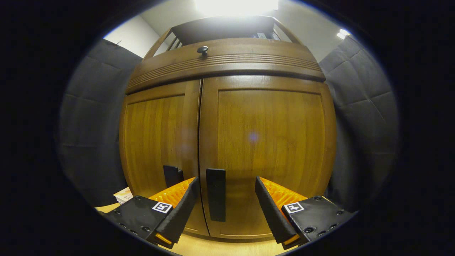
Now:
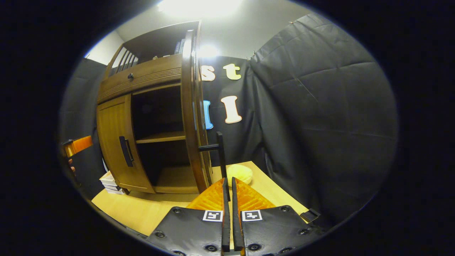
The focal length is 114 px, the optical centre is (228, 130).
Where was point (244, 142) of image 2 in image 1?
hidden
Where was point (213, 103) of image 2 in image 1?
hidden
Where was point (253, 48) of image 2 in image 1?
hidden
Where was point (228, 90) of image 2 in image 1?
hidden
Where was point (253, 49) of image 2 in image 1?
hidden
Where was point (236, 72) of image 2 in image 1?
hidden
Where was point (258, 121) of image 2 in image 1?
hidden
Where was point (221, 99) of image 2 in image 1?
hidden
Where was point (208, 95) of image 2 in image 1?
hidden
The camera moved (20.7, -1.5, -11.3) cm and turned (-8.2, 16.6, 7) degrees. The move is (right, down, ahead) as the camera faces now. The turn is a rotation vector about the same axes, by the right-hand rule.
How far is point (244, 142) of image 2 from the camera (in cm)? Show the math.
Match in image 1: hidden, so can't triangulate
Estimated depth: about 119.1 cm
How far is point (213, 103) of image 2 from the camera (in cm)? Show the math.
Match in image 1: hidden, so can't triangulate
Estimated depth: about 115.0 cm
